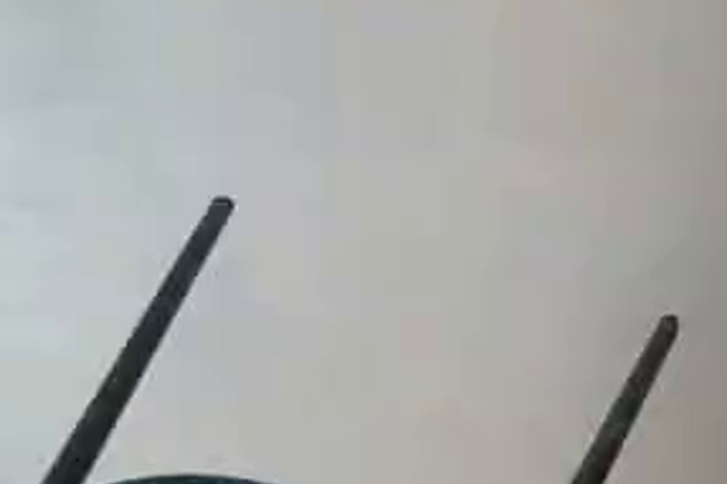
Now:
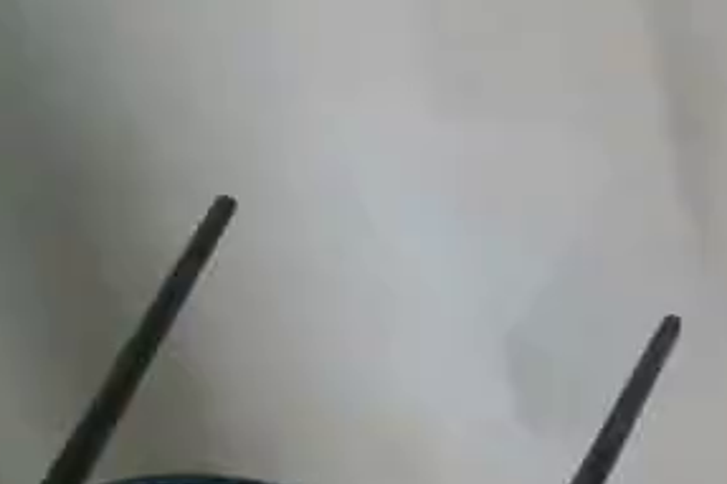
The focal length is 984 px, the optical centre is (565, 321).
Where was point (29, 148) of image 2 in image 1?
out of view
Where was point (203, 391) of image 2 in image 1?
out of view
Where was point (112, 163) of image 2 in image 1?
out of view
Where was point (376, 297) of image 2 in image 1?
out of view
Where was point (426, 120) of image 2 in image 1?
out of view
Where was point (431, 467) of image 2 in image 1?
out of view
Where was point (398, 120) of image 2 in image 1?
out of view
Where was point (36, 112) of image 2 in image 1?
out of view
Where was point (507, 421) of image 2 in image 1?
out of view
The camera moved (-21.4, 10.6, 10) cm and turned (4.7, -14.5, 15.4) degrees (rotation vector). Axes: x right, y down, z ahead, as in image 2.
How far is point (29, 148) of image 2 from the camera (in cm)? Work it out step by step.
In image 1: out of view, so can't triangulate
Depth by eye ~ 33.0 cm
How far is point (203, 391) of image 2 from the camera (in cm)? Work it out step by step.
In image 1: out of view, so can't triangulate
Depth by eye ~ 34.9 cm
